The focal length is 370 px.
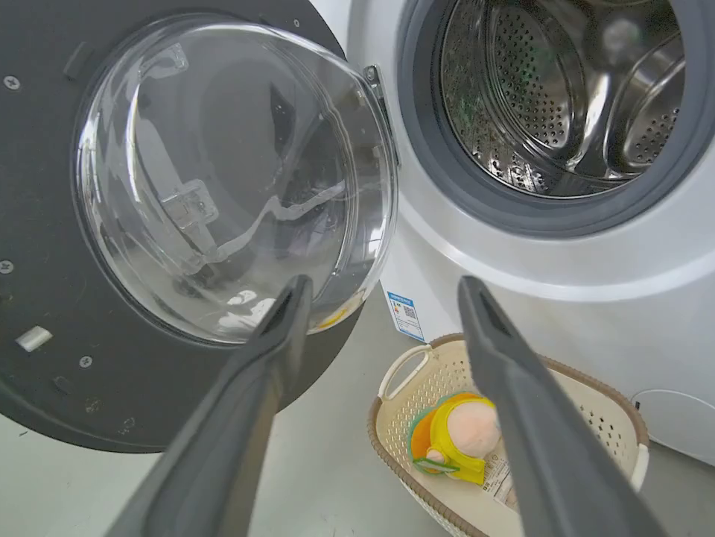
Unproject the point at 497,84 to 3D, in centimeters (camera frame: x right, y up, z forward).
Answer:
(24.4, 32.0, 64.4)

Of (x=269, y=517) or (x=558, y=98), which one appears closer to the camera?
(x=269, y=517)

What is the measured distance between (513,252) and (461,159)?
155 mm

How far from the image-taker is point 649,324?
386 mm

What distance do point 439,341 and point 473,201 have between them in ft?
0.71

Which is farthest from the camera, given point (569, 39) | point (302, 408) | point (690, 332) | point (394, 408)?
point (302, 408)

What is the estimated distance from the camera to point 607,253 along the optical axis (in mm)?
398

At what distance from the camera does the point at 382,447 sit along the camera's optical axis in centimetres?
44.6

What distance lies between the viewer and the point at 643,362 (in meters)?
0.41

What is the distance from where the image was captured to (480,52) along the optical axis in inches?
22.98

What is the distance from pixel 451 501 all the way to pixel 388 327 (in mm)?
450

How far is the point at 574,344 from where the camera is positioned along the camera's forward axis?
472 millimetres

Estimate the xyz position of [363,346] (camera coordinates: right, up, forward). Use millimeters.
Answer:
(15, -182, 865)

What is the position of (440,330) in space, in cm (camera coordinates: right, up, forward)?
(15.6, -11.2, 67.4)

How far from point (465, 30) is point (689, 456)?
66.6 centimetres

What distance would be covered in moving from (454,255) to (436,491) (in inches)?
13.84

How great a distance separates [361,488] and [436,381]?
0.21 m

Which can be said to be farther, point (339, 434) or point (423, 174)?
point (339, 434)

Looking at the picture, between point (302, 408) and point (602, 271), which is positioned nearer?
point (602, 271)

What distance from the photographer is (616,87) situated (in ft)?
1.99

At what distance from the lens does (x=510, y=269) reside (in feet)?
1.65

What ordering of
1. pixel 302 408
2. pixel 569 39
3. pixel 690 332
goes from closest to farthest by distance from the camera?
pixel 690 332, pixel 569 39, pixel 302 408

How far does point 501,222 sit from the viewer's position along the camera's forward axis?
485mm
